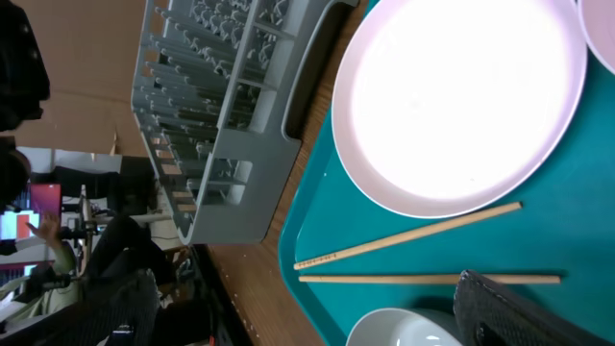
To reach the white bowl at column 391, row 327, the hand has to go right.
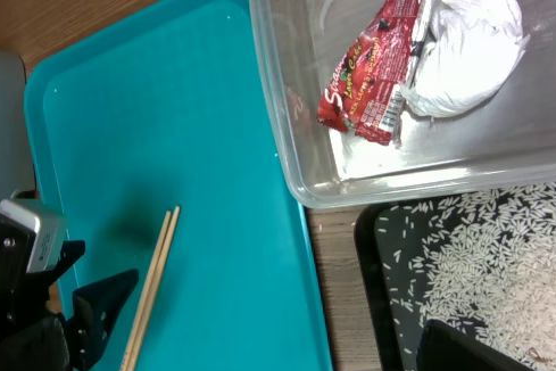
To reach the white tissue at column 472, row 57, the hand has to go right.
